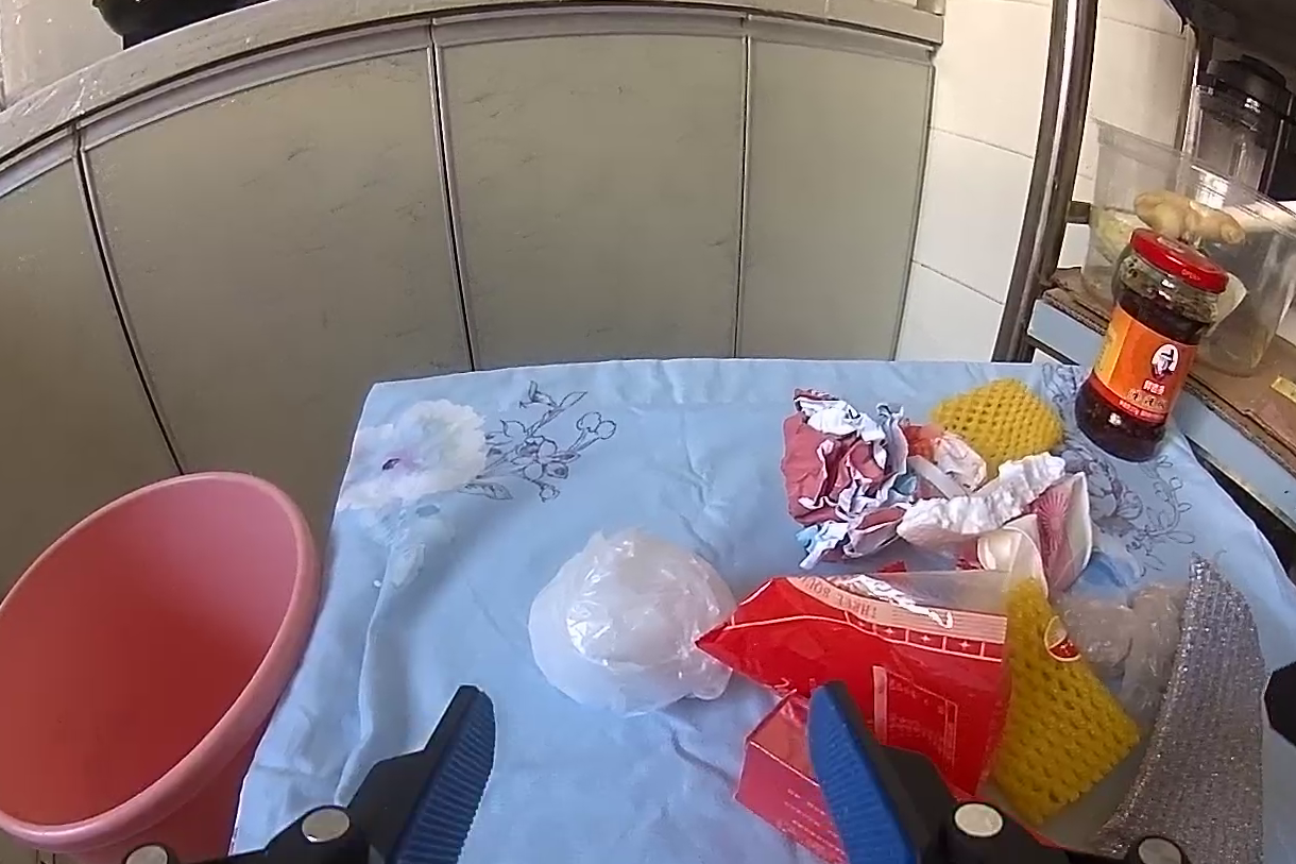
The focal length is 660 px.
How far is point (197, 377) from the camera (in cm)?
59.7
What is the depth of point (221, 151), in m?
0.47
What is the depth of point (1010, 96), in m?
0.71
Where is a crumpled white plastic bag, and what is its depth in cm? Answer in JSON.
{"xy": [625, 634], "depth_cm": 18.7}
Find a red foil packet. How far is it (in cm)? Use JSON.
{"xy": [874, 661], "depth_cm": 16.3}
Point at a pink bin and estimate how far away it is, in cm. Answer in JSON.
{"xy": [131, 661], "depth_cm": 30.6}
